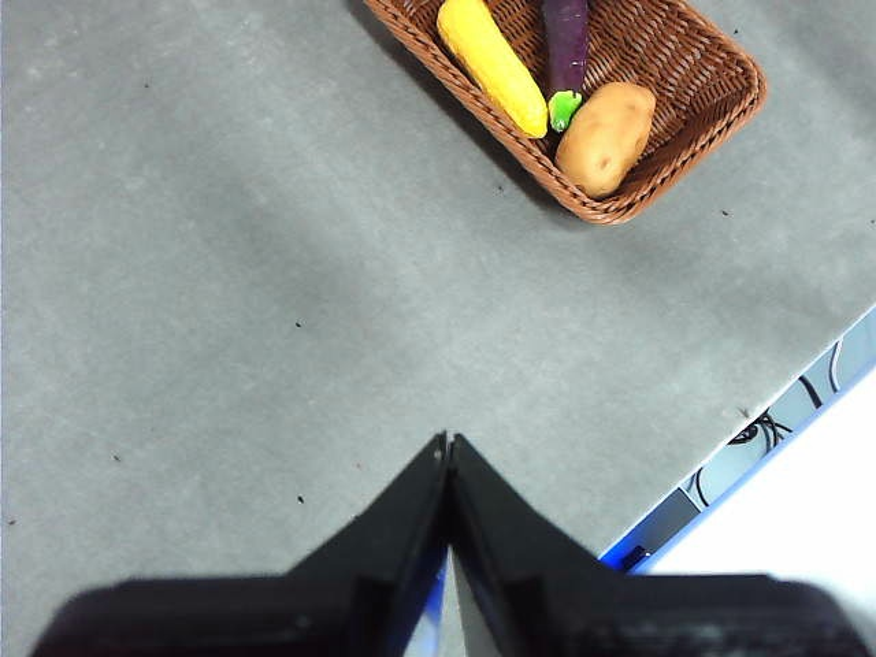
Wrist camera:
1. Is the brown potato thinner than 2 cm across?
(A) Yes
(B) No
B
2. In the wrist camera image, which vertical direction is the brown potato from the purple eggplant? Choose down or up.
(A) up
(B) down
B
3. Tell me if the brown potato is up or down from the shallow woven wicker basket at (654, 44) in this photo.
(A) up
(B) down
B
